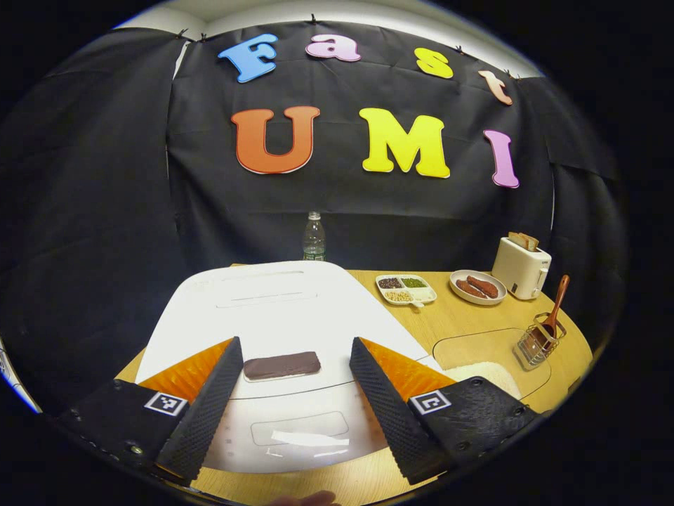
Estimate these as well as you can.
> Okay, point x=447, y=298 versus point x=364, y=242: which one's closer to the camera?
Point x=447, y=298
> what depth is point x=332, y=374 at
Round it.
14 centimeters
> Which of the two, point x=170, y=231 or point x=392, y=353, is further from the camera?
Point x=170, y=231
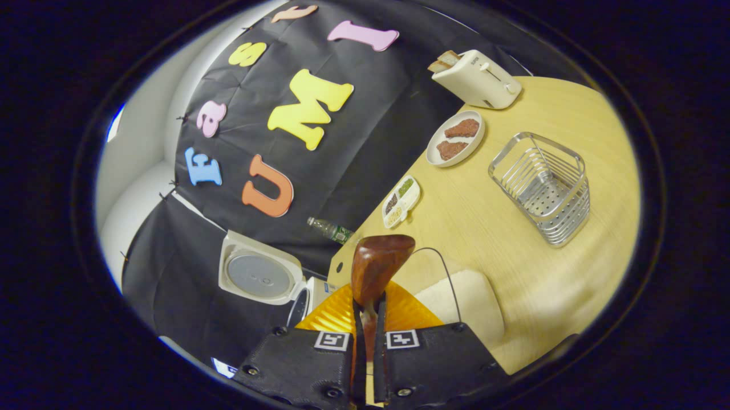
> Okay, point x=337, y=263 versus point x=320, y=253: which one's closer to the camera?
Point x=337, y=263
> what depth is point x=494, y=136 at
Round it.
29 centimeters
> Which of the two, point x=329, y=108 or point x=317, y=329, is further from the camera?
Point x=329, y=108
